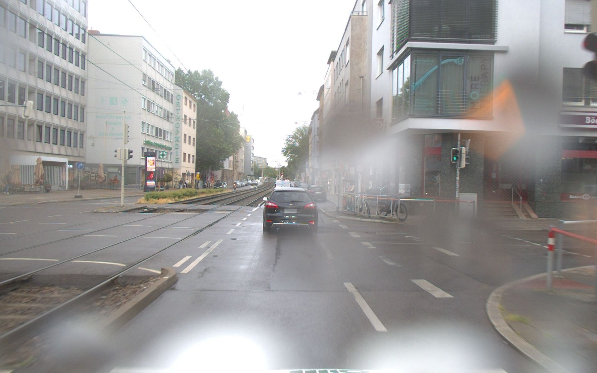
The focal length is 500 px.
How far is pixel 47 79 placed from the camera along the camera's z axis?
56.0 meters

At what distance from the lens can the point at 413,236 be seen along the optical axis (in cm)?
1619

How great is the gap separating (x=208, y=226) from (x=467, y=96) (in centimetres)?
1275

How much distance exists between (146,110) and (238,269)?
65380 mm

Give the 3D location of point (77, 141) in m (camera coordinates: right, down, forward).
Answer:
(-29.33, -5.20, 65.14)

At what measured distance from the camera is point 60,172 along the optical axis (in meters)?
54.6

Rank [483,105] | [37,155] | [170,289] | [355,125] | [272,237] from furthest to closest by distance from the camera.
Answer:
1. [37,155]
2. [355,125]
3. [483,105]
4. [272,237]
5. [170,289]

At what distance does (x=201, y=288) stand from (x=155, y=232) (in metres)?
8.83

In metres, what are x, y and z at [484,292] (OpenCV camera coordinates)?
(2.67, 1.53, 7.40)

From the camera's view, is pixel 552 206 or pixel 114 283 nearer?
pixel 114 283

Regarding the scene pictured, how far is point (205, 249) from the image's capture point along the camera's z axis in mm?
12240

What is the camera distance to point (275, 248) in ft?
42.0

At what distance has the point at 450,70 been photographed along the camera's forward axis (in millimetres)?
22506

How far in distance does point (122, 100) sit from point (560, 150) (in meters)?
58.2

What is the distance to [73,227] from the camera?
16.9 metres

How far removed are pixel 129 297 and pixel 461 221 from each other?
17.2 m

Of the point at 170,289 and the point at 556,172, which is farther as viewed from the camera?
the point at 556,172

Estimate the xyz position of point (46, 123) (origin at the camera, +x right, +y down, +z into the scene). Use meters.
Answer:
(-28.66, -6.40, 56.07)

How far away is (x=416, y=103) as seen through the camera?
882 inches

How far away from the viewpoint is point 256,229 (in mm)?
17622

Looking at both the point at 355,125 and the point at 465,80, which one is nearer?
the point at 465,80

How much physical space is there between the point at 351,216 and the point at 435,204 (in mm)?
3975

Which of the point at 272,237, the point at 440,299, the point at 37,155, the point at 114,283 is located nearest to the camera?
the point at 440,299
